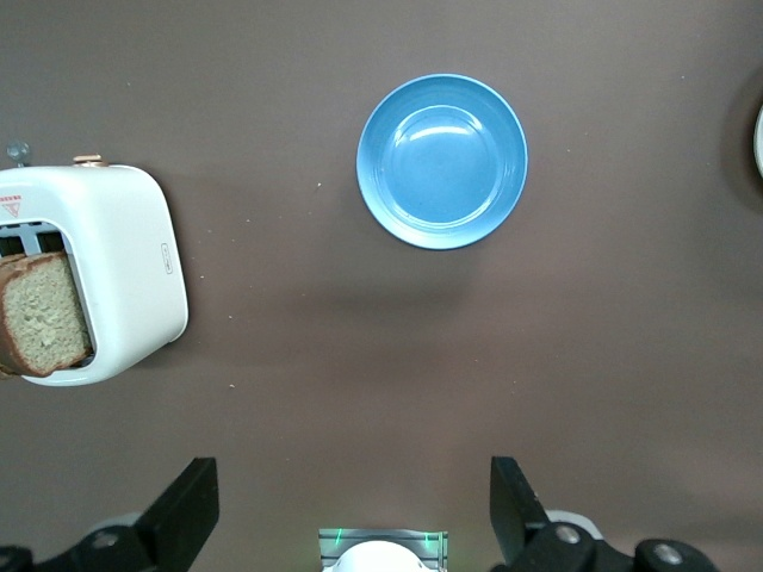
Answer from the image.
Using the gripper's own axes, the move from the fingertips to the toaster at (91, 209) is 27.8 cm to the left, 11.7 cm up and 29.5 cm forward.
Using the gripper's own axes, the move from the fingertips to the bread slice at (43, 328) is 30.9 cm to the left, 0.4 cm up and 26.3 cm forward.
